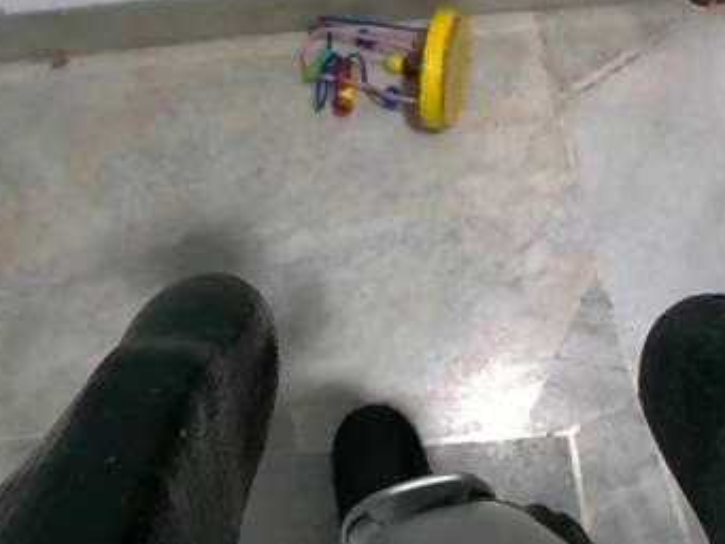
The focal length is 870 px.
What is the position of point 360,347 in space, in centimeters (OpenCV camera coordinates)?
(0.0, 5.7, 65.4)

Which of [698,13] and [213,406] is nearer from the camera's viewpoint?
[213,406]

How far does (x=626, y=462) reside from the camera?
63.9 centimetres

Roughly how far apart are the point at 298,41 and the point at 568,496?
0.40 metres

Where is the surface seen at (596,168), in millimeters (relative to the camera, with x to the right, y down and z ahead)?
(180, -79, 657)

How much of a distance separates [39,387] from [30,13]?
27.2 centimetres

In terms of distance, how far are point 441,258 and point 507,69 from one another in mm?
156

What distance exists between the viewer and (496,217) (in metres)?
0.66

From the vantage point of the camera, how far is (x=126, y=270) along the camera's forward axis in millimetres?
666

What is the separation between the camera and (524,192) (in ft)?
2.16

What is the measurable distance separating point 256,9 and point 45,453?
1.943ft

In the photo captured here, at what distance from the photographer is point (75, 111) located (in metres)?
0.68

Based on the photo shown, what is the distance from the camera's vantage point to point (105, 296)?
666 mm

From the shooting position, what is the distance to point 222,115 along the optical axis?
0.67m

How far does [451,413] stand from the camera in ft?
2.12

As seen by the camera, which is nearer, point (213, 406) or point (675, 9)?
point (213, 406)

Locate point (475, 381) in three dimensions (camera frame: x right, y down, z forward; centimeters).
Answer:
(8.5, 8.2, 64.8)

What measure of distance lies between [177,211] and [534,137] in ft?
0.92

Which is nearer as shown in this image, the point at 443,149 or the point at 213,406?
the point at 213,406

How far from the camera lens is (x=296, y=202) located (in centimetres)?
66.3

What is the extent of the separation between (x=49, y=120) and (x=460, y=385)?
0.38 m
